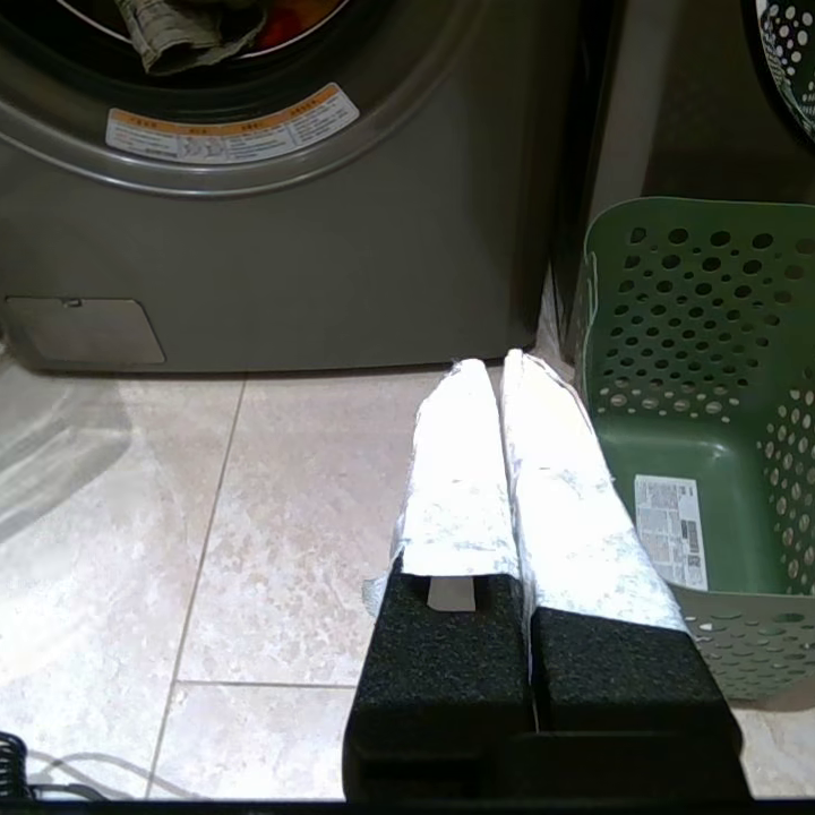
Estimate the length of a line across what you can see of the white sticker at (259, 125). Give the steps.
True span ≈ 24.2 cm
Edges: (107, 144), (359, 114)
Span in pixels = √((359 − 107)² + (144 − 114)²) = 254 px
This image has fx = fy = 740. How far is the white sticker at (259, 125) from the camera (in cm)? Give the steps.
Distance = focal length × true span / span in pixels = 740 × 24.2 / 254 = 70.5 cm
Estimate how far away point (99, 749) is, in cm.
66.6
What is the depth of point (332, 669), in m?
0.71
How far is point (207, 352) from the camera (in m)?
0.89
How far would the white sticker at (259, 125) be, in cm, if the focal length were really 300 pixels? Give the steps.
Distance = focal length × true span / span in pixels = 300 × 24.2 / 254 = 28.6 cm
